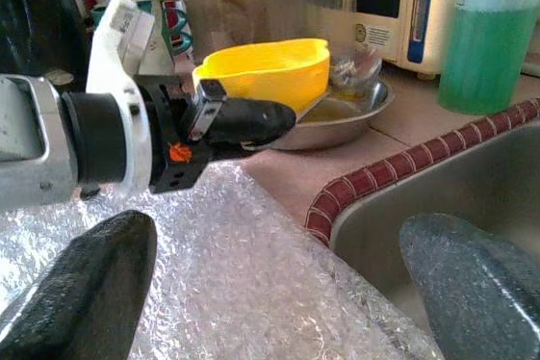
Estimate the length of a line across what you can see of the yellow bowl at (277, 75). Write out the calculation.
Physical span ≈ 10.3 cm
Opposite edges: (192, 75), (327, 75)
Span in pixels = 327 - 192 = 135 px
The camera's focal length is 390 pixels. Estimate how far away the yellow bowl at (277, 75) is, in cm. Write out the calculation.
Distance from the camera = focal length × physical span / span in pixels = 390 × 10.3 / 135 = 29.8 cm
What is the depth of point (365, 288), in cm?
16.2
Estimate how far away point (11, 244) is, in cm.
22.6
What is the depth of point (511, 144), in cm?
33.8
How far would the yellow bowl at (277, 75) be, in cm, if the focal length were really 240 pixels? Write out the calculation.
Distance from the camera = focal length × physical span / span in pixels = 240 × 10.3 / 135 = 18.3 cm
